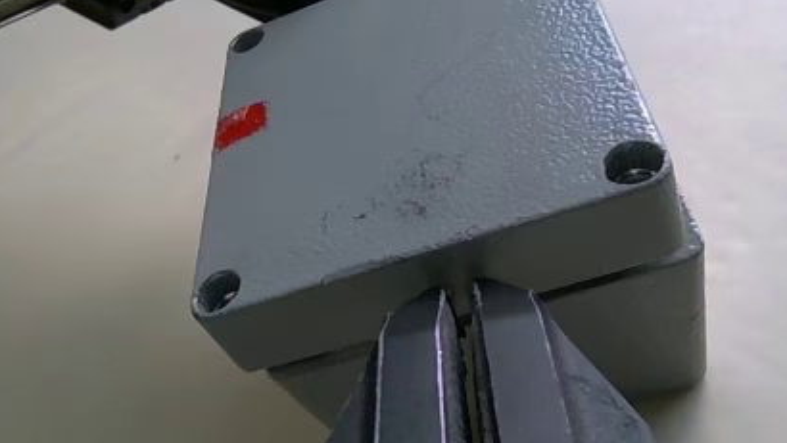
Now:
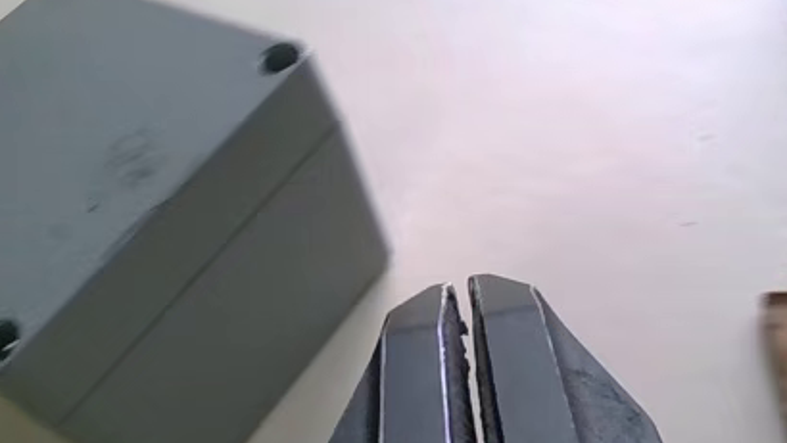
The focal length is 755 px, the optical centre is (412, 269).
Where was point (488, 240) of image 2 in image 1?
out of view
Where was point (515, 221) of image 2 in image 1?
out of view
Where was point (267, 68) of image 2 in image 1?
moved
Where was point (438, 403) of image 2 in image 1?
on the gripper
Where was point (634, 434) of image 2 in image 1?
on the gripper
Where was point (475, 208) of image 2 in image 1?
out of view
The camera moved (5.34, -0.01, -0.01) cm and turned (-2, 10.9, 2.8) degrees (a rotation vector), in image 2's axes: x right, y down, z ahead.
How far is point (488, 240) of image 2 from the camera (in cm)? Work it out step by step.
Same point in image 1: out of view, so can't triangulate
Depth by eye ~ 15.3 cm
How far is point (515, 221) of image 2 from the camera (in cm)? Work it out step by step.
Same point in image 1: out of view, so can't triangulate
Depth by eye ~ 15.4 cm
